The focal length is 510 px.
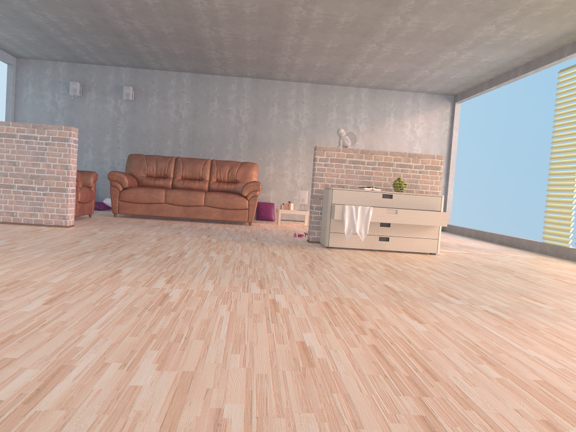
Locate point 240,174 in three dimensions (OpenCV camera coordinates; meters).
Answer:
(-0.75, -0.65, 8.10)

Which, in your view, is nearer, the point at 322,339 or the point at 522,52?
the point at 322,339

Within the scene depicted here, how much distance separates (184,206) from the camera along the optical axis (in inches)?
290

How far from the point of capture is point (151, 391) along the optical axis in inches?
53.7

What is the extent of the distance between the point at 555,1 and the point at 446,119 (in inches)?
181

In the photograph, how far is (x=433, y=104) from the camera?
366 inches

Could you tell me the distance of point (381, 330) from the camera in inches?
84.4

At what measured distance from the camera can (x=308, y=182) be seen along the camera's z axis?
923cm

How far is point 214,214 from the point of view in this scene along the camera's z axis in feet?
24.3

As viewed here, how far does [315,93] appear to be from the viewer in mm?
9146

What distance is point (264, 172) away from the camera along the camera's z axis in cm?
916

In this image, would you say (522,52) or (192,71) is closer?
(522,52)

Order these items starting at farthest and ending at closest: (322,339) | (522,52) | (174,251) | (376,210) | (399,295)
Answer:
(522,52) > (376,210) > (174,251) > (399,295) > (322,339)

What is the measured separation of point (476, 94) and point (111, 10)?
569 centimetres

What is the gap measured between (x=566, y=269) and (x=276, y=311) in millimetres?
3613

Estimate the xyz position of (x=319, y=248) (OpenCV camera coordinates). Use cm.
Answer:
(31, 32, 511)

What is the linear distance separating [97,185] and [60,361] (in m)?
7.94

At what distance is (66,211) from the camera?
5.40m

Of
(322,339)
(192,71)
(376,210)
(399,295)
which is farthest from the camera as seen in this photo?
(192,71)

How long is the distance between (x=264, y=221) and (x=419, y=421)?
735 centimetres

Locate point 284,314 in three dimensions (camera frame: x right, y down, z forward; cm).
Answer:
(-2, 44, 231)

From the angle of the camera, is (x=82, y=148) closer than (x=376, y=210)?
No

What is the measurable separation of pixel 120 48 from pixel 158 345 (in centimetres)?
685
